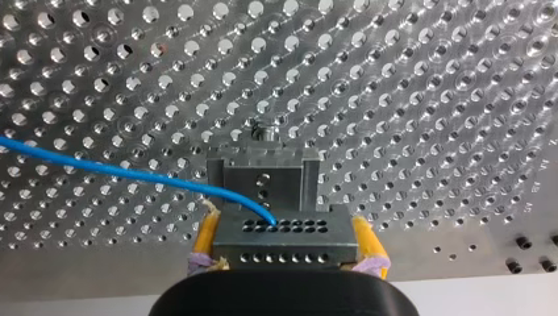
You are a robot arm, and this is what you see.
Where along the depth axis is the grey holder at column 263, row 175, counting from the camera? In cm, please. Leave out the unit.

13.8

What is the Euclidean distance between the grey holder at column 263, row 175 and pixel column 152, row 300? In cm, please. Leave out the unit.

26.5

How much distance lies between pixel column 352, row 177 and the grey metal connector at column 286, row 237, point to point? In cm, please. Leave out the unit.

18.2

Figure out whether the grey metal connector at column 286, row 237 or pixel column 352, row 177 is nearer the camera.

grey metal connector at column 286, row 237

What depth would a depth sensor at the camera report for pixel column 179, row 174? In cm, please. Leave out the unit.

28.1

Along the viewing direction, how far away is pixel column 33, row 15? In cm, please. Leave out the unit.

22.1

